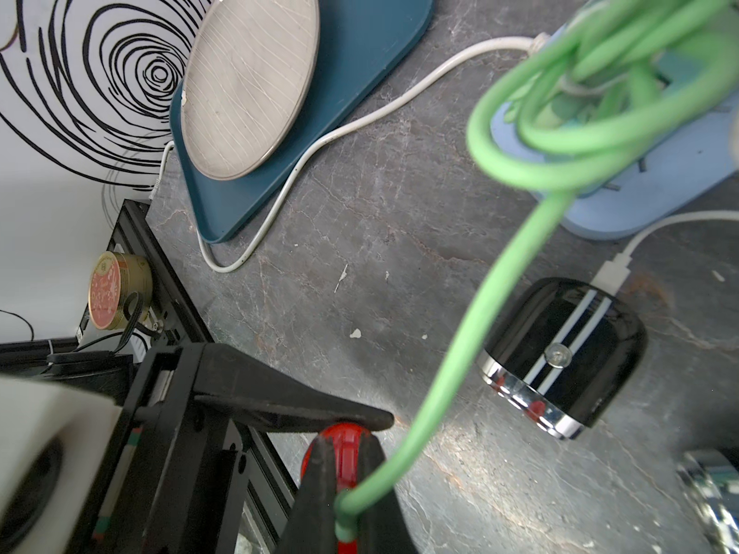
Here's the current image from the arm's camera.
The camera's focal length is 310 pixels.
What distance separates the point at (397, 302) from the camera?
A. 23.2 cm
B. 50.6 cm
A.

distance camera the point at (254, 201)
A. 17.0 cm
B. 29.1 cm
B.

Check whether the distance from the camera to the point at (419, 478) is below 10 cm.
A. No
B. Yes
A.

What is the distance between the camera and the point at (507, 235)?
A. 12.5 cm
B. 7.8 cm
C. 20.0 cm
C.

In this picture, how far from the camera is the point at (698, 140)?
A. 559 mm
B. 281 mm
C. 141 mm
C.

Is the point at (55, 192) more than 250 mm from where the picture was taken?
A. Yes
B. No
A.

